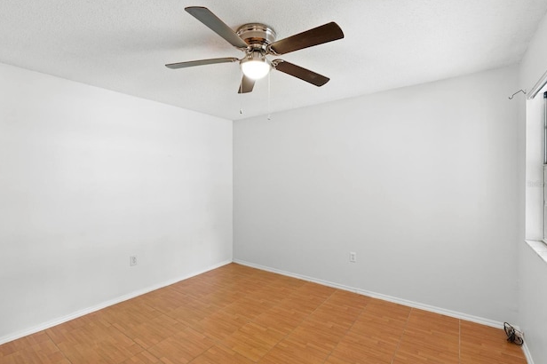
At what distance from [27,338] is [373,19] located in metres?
3.81

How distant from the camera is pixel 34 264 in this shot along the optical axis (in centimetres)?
256

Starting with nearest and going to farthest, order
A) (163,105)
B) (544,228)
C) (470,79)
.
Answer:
(544,228), (470,79), (163,105)

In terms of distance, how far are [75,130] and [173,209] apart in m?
1.47

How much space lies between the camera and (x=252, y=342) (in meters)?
2.37

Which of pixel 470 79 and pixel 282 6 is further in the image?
pixel 470 79

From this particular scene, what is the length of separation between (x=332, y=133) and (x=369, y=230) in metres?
1.31

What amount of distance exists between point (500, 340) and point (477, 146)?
68.6 inches

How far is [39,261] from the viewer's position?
8.49 feet

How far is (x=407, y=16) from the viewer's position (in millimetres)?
1709

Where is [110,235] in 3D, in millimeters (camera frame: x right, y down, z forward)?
(-1877, 619, 3117)

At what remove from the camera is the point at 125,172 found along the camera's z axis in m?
3.27

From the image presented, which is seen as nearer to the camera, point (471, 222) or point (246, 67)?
point (246, 67)

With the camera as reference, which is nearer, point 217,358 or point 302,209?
point 217,358

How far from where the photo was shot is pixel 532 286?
1.99 m

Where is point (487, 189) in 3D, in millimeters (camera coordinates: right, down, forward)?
(2036, 73, 2574)

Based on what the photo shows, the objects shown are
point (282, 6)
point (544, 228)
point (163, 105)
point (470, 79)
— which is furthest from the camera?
point (163, 105)

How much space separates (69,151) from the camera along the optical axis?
279 cm

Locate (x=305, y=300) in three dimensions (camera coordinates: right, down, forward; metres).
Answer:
(0.38, 1.40, 3.17)

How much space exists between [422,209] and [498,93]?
1.28 meters

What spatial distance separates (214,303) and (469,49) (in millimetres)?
3451

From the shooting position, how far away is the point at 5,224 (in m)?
2.40

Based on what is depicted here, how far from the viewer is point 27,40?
2.01m
